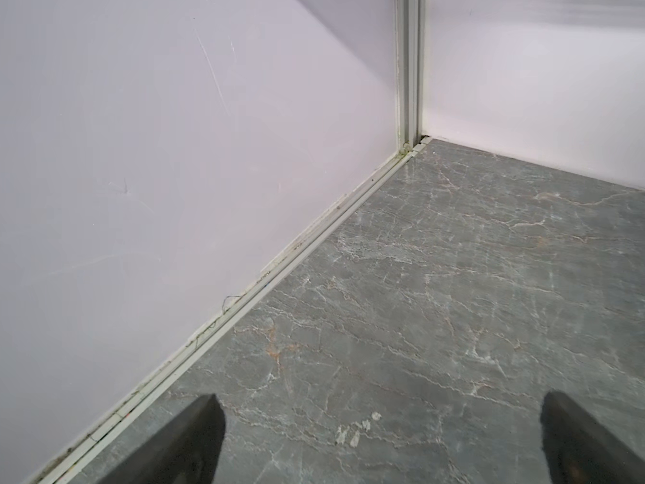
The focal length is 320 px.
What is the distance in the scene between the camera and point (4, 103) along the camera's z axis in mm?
227

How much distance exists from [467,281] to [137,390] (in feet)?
1.121

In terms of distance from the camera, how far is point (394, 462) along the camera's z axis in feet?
0.751

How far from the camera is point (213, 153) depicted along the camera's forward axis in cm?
34.1

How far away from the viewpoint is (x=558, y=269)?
304mm

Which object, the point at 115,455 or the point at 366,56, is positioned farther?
the point at 366,56

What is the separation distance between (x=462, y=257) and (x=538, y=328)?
101mm

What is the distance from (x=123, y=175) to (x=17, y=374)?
152mm

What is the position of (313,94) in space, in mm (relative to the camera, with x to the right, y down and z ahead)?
(-8, -173, 407)

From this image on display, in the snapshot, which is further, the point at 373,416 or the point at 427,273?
the point at 427,273

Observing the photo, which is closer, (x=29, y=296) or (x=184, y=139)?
(x=29, y=296)

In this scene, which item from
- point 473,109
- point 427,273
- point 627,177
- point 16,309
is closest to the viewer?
point 16,309

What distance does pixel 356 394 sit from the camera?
0.267m

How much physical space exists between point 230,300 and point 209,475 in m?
0.328

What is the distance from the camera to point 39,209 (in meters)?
0.257

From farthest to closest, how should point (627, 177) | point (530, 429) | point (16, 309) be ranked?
point (627, 177)
point (16, 309)
point (530, 429)

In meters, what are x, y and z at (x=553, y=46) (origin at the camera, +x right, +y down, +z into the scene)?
(0.301, -0.240, 0.372)

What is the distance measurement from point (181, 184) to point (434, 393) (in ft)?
0.934

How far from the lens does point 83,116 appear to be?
25.7cm

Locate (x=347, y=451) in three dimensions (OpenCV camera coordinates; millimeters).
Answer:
(21, 143, 241)

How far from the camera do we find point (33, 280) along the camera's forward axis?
267mm

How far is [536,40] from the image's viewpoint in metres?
0.382

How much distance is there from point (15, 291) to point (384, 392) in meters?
0.272
